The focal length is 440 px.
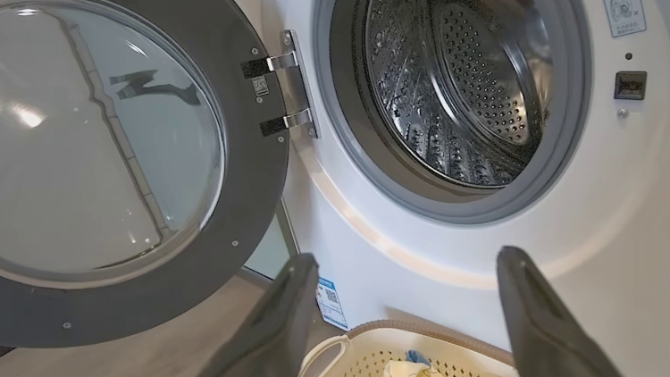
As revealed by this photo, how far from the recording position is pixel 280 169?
589 millimetres

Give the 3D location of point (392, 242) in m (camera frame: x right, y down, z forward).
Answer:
(0.077, 0.074, 0.586)

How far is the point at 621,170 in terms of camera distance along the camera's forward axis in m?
0.326

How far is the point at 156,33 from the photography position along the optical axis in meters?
0.467

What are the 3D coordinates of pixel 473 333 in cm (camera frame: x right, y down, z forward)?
(17.6, 18.7, 53.5)

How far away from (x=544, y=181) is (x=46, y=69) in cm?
47.1

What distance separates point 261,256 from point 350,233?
1.080 feet

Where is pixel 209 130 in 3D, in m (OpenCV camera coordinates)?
(-0.140, -0.064, 0.527)

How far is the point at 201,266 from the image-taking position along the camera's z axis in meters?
0.569

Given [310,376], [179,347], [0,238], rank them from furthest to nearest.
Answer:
1. [179,347]
2. [310,376]
3. [0,238]

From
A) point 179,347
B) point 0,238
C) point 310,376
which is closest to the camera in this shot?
point 0,238

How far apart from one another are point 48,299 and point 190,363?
0.444 metres

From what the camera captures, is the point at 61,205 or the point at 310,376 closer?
the point at 61,205

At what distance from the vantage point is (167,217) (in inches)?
20.97

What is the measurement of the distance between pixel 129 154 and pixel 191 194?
0.255ft

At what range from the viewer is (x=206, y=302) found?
1053 mm

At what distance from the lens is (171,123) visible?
508mm

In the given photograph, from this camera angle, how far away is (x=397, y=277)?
592 mm

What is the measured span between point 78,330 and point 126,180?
0.176 metres

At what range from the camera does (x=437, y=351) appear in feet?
1.866

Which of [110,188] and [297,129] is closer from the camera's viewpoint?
[110,188]

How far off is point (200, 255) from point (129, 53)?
0.238 m

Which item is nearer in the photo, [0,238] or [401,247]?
[0,238]
